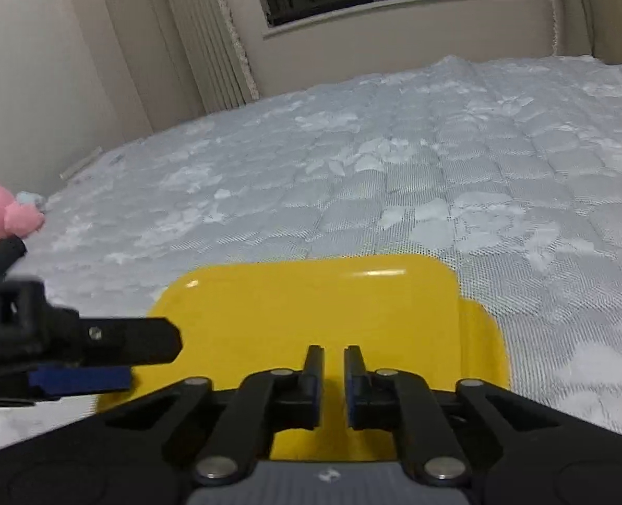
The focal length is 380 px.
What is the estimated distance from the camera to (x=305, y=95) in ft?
3.632

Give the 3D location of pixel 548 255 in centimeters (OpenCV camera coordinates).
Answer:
(19.4, 0.1, 27.8)

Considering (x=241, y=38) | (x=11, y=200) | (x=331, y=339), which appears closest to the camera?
(x=331, y=339)

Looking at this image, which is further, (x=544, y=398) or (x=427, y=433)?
(x=544, y=398)

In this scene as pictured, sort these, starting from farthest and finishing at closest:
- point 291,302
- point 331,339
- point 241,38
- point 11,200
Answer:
point 241,38
point 11,200
point 291,302
point 331,339

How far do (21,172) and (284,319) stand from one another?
4.725 ft

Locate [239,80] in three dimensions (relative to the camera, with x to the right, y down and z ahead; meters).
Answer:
(-0.399, -0.949, 1.980)

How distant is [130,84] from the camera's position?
5.304ft

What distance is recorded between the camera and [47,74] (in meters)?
1.189

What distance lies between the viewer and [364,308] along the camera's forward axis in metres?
0.195

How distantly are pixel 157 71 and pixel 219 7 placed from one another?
48.1cm

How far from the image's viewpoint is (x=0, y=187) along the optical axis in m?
0.869

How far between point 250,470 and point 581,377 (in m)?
0.220

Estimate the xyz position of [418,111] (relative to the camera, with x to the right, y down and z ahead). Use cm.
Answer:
(19.8, -26.5, 67.7)

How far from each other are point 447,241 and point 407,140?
0.280 metres

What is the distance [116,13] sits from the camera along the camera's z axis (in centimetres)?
147.5

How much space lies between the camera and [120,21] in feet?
4.947

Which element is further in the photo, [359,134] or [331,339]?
[359,134]

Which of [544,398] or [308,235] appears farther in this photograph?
[308,235]

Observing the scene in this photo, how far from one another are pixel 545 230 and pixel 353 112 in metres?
0.561

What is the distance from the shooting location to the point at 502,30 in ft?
4.961

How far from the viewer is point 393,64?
5.915ft

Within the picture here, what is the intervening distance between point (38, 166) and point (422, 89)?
4.411 feet
